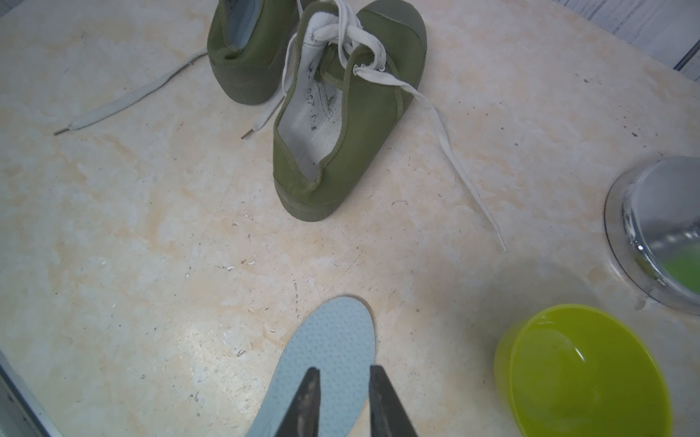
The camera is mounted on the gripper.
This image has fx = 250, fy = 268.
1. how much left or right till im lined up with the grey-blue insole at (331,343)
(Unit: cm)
left: 1.5 cm
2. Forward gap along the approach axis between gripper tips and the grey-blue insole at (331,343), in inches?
3.7 in
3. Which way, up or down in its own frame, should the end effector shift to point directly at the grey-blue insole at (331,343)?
down
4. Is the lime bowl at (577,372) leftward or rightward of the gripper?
right
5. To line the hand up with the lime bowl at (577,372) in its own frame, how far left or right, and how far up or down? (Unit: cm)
right: 20.0 cm, down: 11.0 cm
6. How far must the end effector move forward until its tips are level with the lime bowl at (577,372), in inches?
3.1 in
